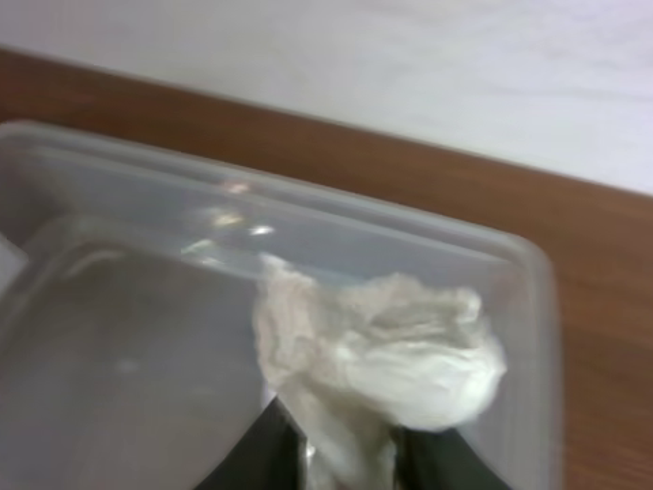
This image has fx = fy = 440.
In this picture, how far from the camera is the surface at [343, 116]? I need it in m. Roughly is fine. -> approximately 0.42 metres
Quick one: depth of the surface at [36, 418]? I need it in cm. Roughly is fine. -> approximately 28 centimetres
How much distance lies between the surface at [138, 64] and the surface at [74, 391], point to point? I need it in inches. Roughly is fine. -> approximately 13 inches
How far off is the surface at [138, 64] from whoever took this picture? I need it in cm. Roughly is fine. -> approximately 46 centimetres
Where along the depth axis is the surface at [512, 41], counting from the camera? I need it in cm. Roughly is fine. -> approximately 31 centimetres
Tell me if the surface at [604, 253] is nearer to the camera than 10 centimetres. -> no
